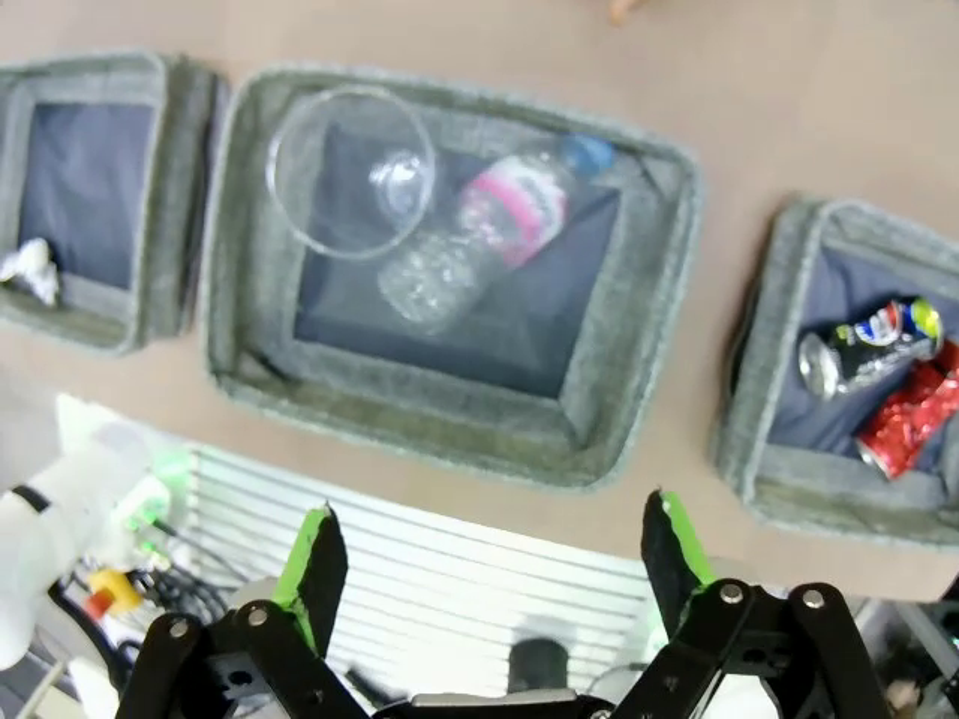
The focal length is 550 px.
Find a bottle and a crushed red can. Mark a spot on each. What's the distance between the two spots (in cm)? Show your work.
Bottle: pixel (511, 208), depth ~ 34.0 cm
Crushed red can: pixel (890, 442), depth ~ 33.9 cm
Offset in the image plane ~ 33.9 cm
Depth offset = 34.0 - 33.9 = 0.1 cm
Straight-line distance = sqrt(offset in the image plane**2 + depth offset**2) = sqrt(33.9**2 + 0.1**2) = 33.9 cm
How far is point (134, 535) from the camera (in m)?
0.576
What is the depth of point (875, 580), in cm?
42.1
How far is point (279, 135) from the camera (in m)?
0.333
